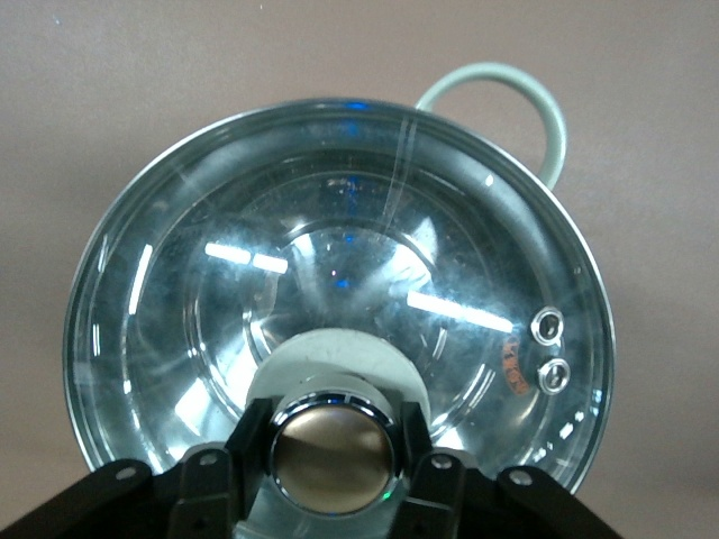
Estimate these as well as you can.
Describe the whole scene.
A shiny round pot with a clear glass lid sits on a plain brownish surface, with a pale loop handle sticking out at the upper right. Black gripper fingers reach in from the bottom on either side of the lid's round knob. Bright lights reflect off the glass and metal.
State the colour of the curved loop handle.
The loop handle is pale green.
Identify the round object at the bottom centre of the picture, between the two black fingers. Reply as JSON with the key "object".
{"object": "lid knob"}
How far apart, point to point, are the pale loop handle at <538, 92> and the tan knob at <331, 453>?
274 mm
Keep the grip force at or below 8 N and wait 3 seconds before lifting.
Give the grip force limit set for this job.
The grip force limit is 8 N.
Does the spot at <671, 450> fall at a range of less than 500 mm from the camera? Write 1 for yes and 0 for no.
1
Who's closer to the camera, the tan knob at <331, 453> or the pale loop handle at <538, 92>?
the tan knob
